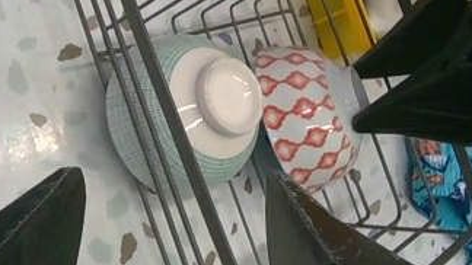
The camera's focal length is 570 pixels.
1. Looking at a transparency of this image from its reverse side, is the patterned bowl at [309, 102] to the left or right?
left
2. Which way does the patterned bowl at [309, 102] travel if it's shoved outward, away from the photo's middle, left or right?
right
